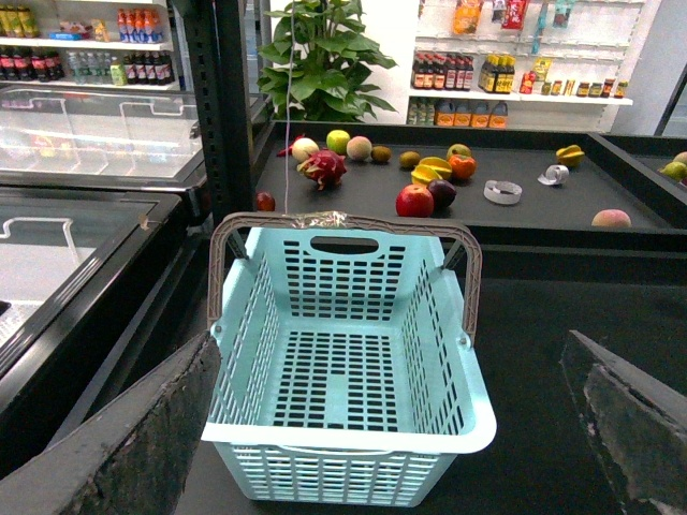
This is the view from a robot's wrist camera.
gripper advance to level with the handle near (225, 235): 33.6 cm
